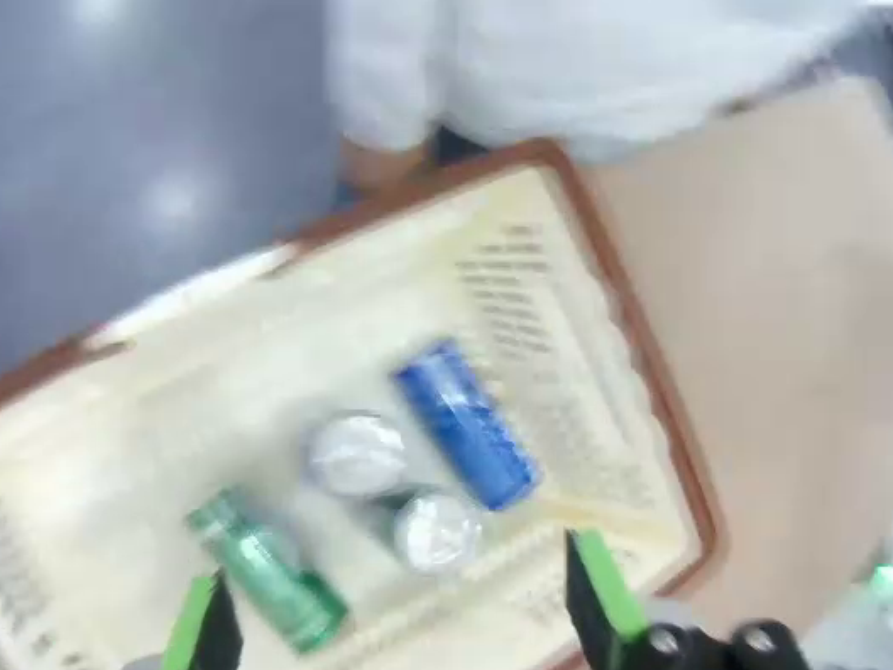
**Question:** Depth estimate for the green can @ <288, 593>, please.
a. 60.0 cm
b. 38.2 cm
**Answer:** b.

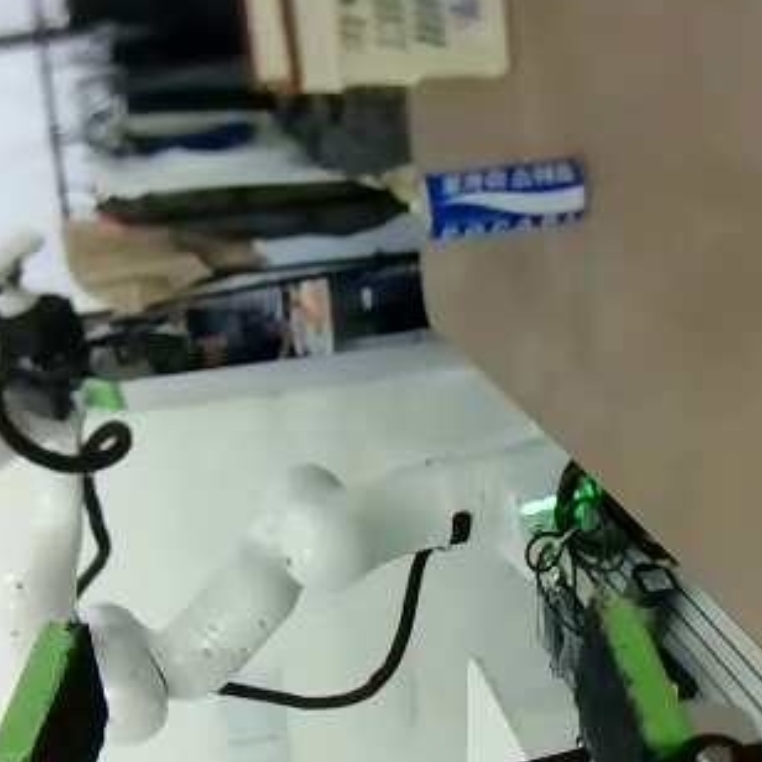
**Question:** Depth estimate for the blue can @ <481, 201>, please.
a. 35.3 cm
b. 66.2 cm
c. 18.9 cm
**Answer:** b.

